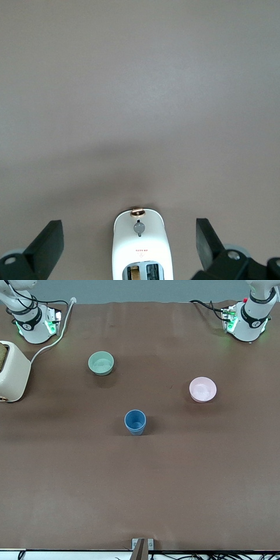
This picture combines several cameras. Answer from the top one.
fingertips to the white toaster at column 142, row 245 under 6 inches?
No.

